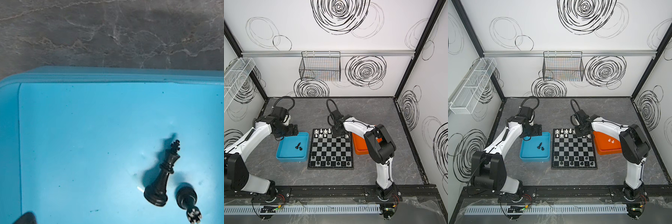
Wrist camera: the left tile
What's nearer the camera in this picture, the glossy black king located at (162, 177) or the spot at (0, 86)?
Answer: the spot at (0, 86)
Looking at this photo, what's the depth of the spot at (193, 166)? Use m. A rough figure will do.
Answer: about 0.21 m
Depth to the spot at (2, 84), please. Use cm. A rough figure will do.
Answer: about 14 cm
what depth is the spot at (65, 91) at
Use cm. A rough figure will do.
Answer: about 20 cm
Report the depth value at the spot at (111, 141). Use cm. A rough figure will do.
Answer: about 21 cm
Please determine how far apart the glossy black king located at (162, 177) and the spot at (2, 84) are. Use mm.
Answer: about 130 mm
